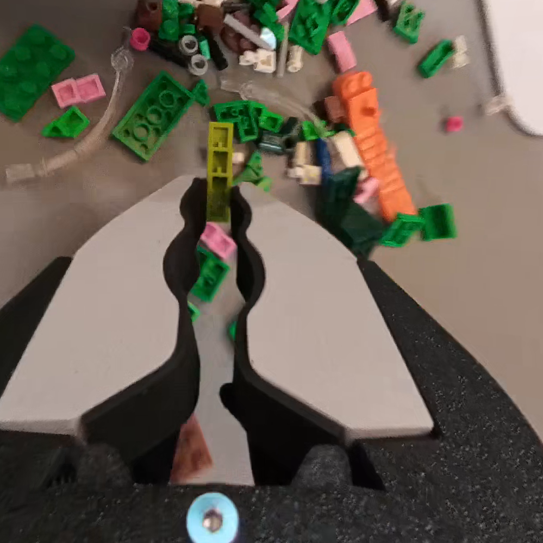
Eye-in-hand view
Question: What's the spatial distance between the surface at column 152, row 68 and the orange brick separator located at column 373, row 149 (inches)? Round it. Say it as you would aloud.
Answer: four inches

Question: Please tell me the depth of the orange brick separator located at column 373, row 149 as seen from the camera. (Unit: inches) Round it. Say it as you would aloud.
Answer: eight inches

Question: Depth of the lime green plate located at column 219, row 177 from the viewer (inches)? Round it. Say it as you would aloud.
Answer: five inches

Question: Estimate how far from the lens the surface at column 534, row 317 is. (Unit: inches) Round it. Say it as you would aloud.
Answer: ten inches

Question: Depth-wise, the surface at column 113, row 288 or the surface at column 539, row 270: which comes first?
Answer: the surface at column 113, row 288

Question: The surface at column 152, row 68 is how far from the camera (inches)? Round it. Say it as you would aloud.
Answer: six inches

